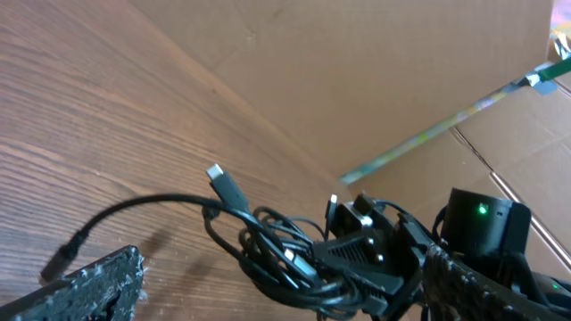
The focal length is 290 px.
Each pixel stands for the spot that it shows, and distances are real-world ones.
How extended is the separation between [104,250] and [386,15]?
0.688 meters

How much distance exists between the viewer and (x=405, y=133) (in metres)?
1.009

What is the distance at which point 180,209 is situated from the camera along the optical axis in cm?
32.8

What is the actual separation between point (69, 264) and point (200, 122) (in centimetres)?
29.7

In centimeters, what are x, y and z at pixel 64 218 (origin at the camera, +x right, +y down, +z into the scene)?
(-16.9, 4.3, 21.9)

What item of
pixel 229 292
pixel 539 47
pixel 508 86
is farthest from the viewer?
pixel 508 86

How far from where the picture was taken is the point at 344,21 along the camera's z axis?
633mm

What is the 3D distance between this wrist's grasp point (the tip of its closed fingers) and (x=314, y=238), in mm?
525

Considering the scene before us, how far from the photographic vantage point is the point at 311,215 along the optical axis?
661 mm

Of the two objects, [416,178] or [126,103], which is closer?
[126,103]

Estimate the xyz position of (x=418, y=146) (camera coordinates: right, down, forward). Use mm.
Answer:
(486, -54, 1060)

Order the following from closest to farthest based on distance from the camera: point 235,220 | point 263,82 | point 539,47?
point 235,220 < point 263,82 < point 539,47

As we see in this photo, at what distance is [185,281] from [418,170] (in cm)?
94.1

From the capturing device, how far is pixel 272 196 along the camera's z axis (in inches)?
21.37

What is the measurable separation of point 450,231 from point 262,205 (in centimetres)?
28.5

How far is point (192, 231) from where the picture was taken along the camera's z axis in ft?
1.064

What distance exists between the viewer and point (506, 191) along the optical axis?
2.798ft

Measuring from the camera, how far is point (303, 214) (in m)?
0.623

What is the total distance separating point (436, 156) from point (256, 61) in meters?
0.724

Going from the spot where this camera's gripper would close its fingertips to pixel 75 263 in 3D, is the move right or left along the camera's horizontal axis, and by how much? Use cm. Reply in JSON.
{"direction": "left", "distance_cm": 15.3}

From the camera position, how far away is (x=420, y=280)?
0.801 ft

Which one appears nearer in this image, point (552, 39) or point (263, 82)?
point (263, 82)

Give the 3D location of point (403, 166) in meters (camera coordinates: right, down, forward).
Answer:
(0.432, 0.018, 1.065)

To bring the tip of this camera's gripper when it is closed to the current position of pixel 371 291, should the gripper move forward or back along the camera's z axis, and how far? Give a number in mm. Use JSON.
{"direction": "forward", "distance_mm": 153}

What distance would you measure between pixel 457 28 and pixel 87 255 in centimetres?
87.2

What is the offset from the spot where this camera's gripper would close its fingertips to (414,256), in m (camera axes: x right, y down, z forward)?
(0.111, 0.048, 0.151)

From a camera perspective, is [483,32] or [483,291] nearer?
[483,291]
